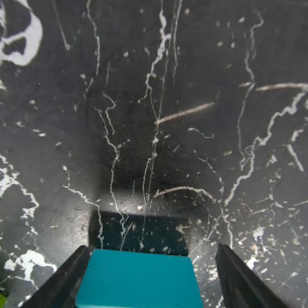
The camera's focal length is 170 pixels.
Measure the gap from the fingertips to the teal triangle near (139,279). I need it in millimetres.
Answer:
16mm
